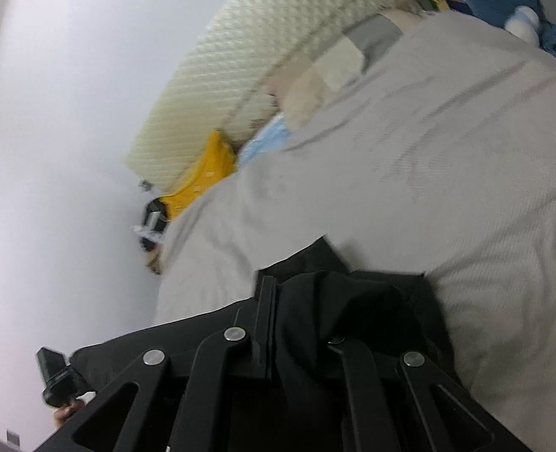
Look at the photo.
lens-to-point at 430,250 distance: 14.0 inches.
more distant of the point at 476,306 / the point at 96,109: The point at 96,109.
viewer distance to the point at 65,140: 51.2 inches.
